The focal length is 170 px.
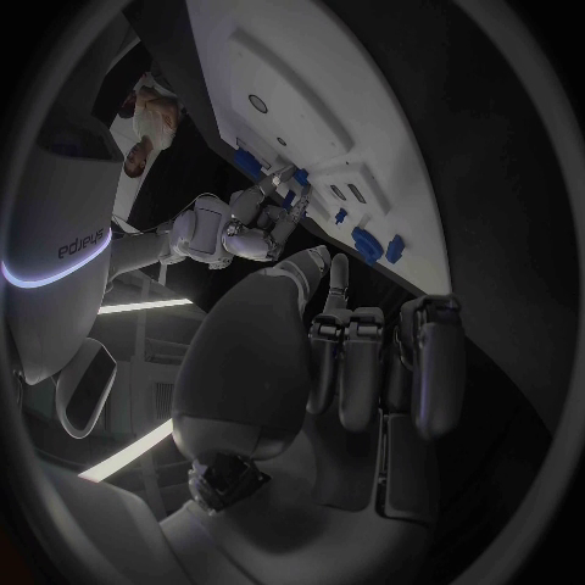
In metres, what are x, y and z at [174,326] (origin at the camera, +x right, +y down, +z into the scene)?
(-2.557, 0.561, 2.939)

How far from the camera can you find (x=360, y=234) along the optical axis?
0.801 feet

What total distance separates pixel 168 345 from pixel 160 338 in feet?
0.69

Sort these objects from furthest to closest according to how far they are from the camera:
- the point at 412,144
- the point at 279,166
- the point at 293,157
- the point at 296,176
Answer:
the point at 279,166 > the point at 296,176 > the point at 293,157 > the point at 412,144

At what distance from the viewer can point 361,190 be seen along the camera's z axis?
0.14m

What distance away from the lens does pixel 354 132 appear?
0.309ft

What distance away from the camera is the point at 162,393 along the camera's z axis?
2015mm

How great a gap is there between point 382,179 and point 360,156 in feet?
0.08

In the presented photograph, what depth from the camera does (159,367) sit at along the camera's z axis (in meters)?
2.13

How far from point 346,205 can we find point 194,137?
1474 millimetres

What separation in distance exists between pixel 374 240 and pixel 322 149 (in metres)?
0.15

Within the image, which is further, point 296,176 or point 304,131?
point 296,176

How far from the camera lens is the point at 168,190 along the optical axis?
1.06 meters

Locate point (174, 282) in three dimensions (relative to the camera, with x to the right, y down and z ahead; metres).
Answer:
(-1.101, -0.080, 1.276)

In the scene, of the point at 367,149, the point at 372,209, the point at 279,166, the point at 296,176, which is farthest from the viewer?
the point at 279,166

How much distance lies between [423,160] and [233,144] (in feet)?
1.25

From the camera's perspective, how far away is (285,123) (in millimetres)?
124

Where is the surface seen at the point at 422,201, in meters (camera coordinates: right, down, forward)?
(0.097, -0.056, 0.097)

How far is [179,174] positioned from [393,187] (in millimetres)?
1562

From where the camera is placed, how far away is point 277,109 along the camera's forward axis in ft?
0.36

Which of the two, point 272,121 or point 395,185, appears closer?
point 395,185

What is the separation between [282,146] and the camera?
0.17m

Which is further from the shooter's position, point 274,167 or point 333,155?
point 274,167
